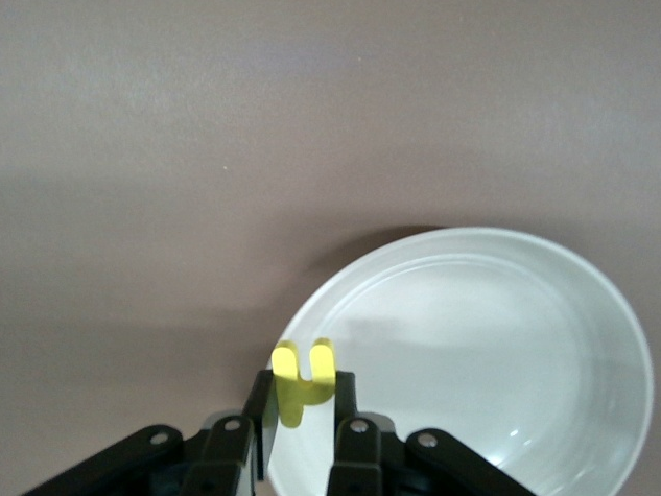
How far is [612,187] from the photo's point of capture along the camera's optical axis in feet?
0.667

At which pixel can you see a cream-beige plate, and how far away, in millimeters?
(467, 353), 213 millimeters

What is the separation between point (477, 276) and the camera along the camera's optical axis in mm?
202

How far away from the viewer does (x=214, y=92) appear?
190 mm

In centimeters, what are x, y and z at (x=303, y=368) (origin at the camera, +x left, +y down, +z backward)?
(1.3, 5.8, -19.4)

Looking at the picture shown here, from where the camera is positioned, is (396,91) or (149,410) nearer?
(396,91)

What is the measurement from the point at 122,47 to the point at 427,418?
0.240 meters

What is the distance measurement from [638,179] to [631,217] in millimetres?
20

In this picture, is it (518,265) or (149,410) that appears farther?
(149,410)

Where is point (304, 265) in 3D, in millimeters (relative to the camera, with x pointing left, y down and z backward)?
(13, 9, -207)

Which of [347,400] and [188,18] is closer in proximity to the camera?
[347,400]

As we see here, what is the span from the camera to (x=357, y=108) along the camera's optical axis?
0.633 feet

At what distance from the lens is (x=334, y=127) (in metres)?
0.195

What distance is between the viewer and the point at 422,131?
19.6 centimetres

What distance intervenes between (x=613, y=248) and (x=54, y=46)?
0.955 feet

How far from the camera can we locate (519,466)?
22.6cm

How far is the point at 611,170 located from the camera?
0.202 meters

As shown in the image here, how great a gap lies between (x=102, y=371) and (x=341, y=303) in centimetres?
13.5
